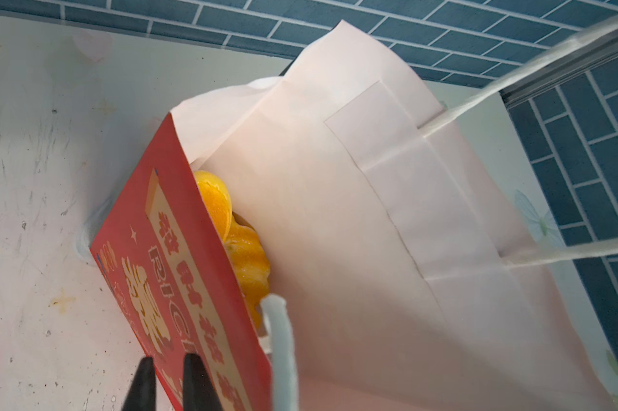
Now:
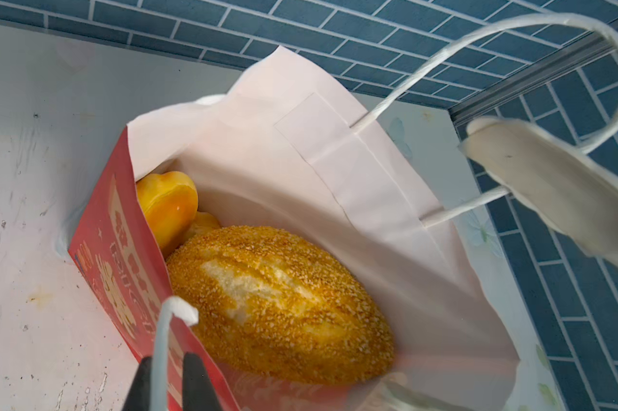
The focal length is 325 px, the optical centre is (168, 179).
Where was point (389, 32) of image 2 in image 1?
[436, 5]
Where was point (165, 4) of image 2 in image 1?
out of view
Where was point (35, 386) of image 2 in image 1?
[60, 393]
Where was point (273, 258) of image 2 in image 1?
moved
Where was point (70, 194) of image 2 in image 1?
[91, 192]
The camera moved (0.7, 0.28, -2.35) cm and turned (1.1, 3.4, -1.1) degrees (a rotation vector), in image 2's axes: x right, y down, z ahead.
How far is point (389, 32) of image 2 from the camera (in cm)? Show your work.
Same point in image 1: (436, 5)
Lens distortion: small, but non-square pixels can throw off triangulation
Estimated depth ≈ 51.7 cm
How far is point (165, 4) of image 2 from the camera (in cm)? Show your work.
Same point in image 1: out of view, so can't triangulate
Estimated depth ≈ 44.2 cm
